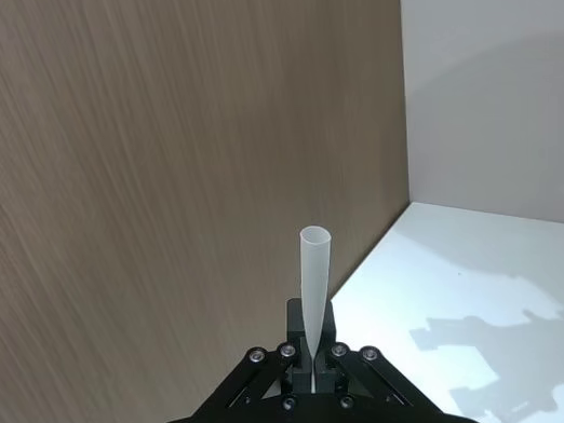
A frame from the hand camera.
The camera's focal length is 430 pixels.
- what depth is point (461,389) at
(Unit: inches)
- The depth is 16.1 inches.
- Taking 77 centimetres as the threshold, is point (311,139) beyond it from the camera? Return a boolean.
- false
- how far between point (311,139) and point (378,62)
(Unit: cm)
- Estimated: 18.8 centimetres.
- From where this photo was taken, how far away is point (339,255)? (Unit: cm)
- Roughly 57.8 centimetres.
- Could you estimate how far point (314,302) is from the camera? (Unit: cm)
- About 14.6 centimetres.
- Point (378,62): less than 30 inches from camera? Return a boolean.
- true
